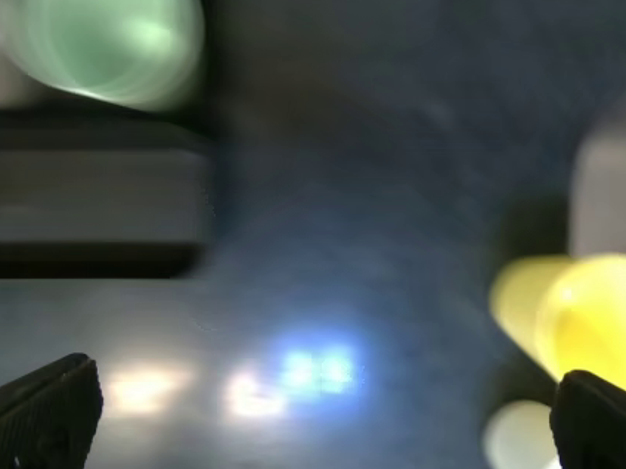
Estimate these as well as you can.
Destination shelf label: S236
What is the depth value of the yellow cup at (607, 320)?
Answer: ~0.262 m
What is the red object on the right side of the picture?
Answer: It's yellow, not red, and looks like a cup.
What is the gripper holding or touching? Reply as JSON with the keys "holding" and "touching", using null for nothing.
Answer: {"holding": null, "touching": null}
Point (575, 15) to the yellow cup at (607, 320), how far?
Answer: ~0.197 m
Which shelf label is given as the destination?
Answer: S236
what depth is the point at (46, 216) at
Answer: ~0.285 m
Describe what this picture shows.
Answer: A blurry view of a dark, shiny surface with a yellow cup-like object on the right, a pale green round object and a dark boxy object on the left, bright light reflections, and two black gripper fingertips at the lower edges.
